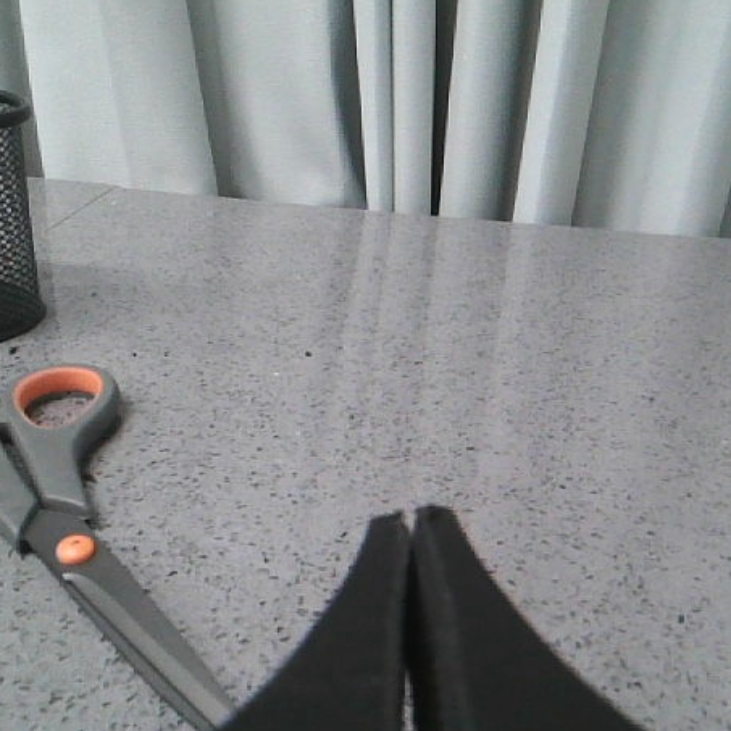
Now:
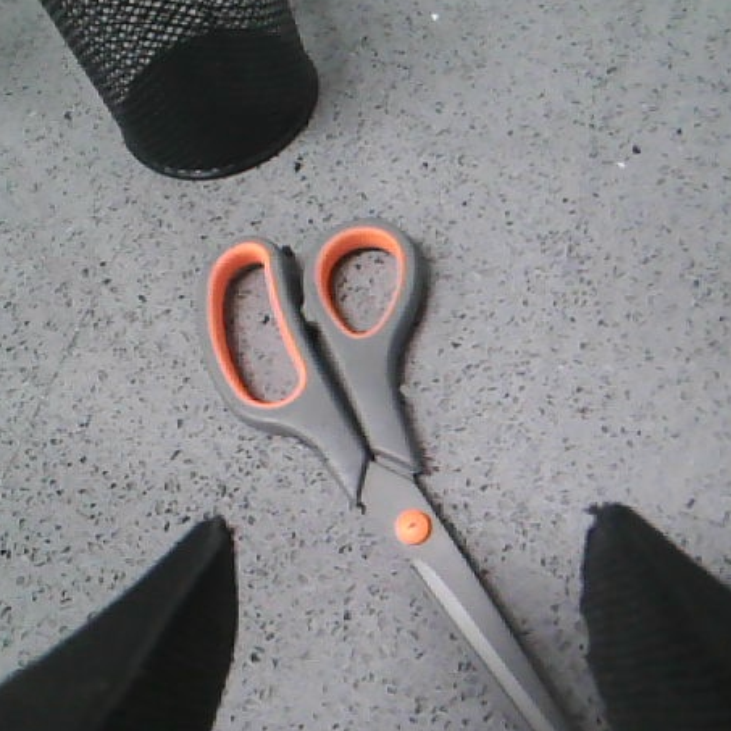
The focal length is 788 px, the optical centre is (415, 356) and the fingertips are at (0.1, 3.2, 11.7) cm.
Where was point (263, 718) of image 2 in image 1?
out of view
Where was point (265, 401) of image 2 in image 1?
out of view
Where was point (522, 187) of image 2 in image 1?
[216, 368]
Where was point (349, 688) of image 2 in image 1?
out of view
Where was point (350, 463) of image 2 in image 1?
[18, 506]
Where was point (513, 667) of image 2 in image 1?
[163, 641]
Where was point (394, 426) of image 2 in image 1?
[72, 481]
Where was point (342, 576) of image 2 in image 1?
out of view
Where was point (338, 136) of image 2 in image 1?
[56, 337]
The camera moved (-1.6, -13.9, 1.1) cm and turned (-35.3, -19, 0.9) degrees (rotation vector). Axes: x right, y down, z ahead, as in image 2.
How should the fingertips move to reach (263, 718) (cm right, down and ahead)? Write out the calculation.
Same point in image 1: out of view, so can't triangulate
Depth ≈ 21.0 cm
Right of the camera = (x - centre x) · depth / focal length = (263 - 415) · 21.0 / 788 = -4.1 cm
Down from the camera = (y - centre y) · depth / focal length = (718 - 356) · 21.0 / 788 = 9.6 cm
From the fingertips = (right, down, depth) - fingertips = (-4.1, 9.6, 21.0) - (0.1, 3.2, 11.7) = (-4.2, 6.4, 9.3) cm
Would the fingertips close on that exact spot? no
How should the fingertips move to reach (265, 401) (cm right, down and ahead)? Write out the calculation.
Same point in image 1: out of view, so can't triangulate
Depth ≈ 25.7 cm
Right of the camera = (x - centre x) · depth / focal length = (265 - 415) · 25.7 / 788 = -4.9 cm
Down from the camera = (y - centre y) · depth / focal length = (401 - 356) · 25.7 / 788 = 1.5 cm
From the fingertips = (right, down, depth) - fingertips = (-4.9, 1.5, 25.7) - (0.1, 3.2, 11.7) = (-5.0, -1.7, 14.0) cm
Would the fingertips close on that exact spot? no
